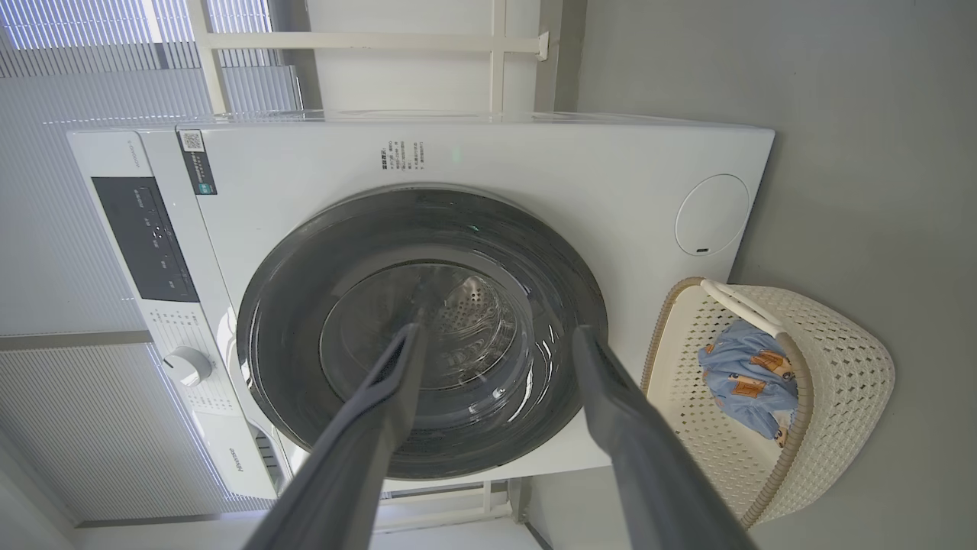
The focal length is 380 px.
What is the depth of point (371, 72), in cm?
109.3
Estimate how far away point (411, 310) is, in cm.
53.8
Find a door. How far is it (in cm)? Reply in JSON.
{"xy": [304, 266], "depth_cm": 40.3}
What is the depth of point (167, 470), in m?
1.549
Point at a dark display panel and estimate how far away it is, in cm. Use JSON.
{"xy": [145, 237], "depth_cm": 40.5}
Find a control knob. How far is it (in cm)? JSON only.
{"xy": [188, 366], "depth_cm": 46.9}
